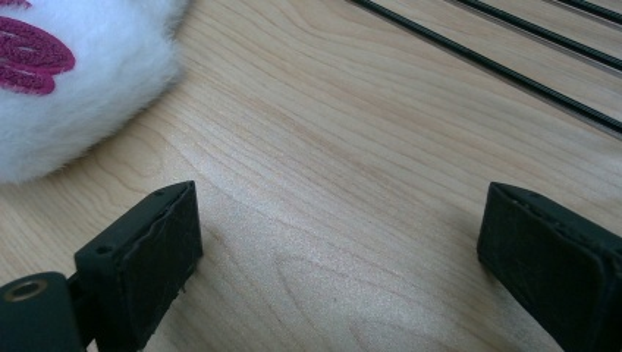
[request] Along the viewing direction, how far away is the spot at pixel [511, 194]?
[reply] Roughly 3.0 inches
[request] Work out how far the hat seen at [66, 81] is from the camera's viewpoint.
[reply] Roughly 4.0 inches
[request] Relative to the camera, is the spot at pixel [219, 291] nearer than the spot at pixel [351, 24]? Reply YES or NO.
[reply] YES
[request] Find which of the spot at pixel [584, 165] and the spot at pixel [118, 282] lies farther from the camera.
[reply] The spot at pixel [584, 165]
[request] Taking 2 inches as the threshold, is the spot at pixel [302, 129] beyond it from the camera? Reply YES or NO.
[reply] YES
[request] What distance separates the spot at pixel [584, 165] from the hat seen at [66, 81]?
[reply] Roughly 6.9 inches
